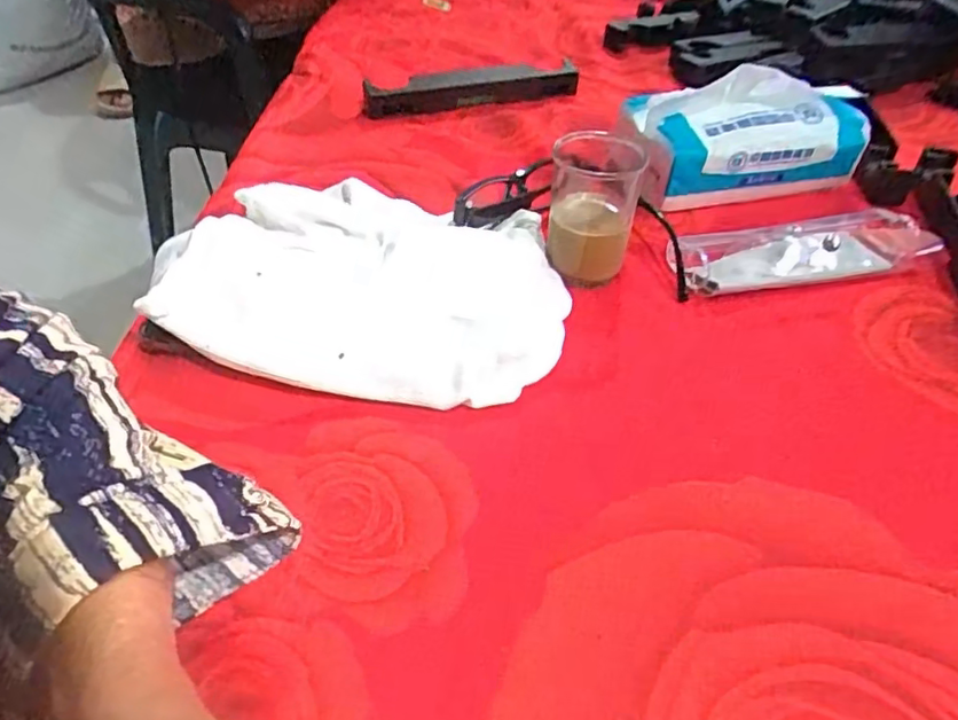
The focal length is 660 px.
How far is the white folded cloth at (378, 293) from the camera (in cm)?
38.7
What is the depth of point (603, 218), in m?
0.380
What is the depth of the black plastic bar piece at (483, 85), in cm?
60.7
